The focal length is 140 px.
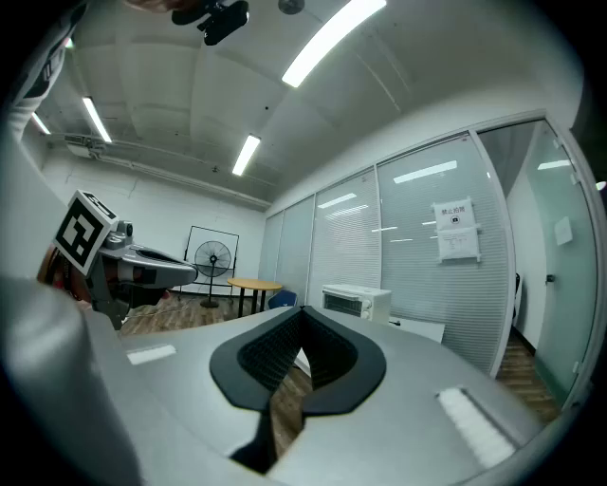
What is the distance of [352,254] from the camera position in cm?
155.5

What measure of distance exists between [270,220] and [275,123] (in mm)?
2304

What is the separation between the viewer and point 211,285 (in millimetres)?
2715

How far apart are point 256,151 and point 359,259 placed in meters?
3.305

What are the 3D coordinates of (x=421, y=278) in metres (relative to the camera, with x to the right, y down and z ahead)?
(0.948, 0.329, 0.939)

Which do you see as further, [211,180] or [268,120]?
[211,180]

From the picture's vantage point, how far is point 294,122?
2.235 meters

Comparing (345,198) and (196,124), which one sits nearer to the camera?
(345,198)

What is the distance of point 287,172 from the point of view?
356.3 cm

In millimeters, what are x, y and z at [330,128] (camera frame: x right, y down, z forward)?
(490, -2026, 2249)

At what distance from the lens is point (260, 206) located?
4.246 metres

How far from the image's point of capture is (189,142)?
8.570ft

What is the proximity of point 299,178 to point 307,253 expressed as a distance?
172.3 cm

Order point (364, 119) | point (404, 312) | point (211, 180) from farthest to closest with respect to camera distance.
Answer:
point (211, 180)
point (364, 119)
point (404, 312)

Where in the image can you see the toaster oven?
(353, 302)

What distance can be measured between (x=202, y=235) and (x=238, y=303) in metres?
1.847

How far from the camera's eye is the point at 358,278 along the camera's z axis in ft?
4.700

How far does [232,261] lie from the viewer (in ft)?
11.119
